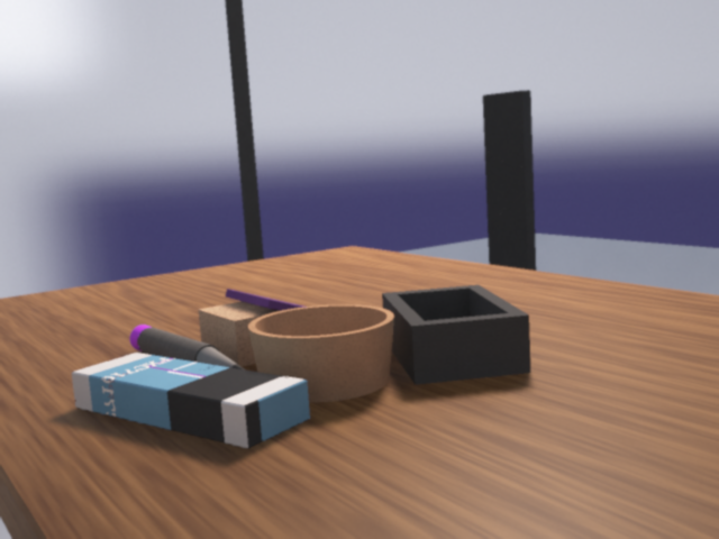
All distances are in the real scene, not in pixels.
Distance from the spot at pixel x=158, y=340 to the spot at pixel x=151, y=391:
12.7 centimeters
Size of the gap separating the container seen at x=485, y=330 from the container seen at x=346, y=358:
0.6 centimeters
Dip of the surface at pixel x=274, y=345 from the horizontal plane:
84°
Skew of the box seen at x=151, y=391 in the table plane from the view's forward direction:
53°
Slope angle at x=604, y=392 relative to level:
0°
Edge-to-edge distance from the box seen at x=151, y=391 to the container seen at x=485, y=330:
7.1 centimeters
